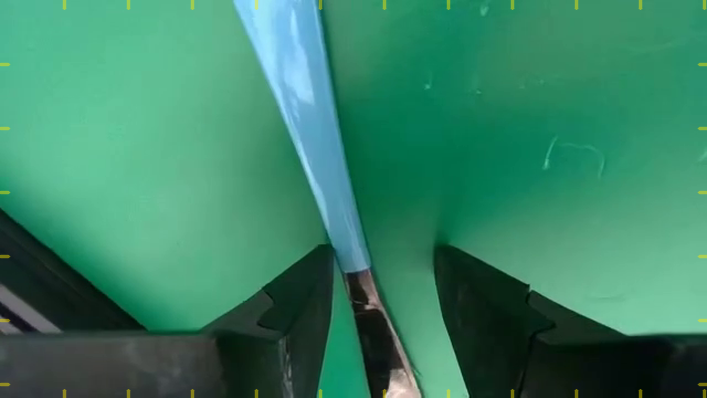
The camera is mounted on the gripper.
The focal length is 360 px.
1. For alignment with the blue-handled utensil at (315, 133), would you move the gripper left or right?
Looks like left.
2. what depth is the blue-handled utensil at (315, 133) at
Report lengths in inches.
Its depth is about 3.7 in.
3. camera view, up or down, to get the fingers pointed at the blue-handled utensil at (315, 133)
The answer is up.
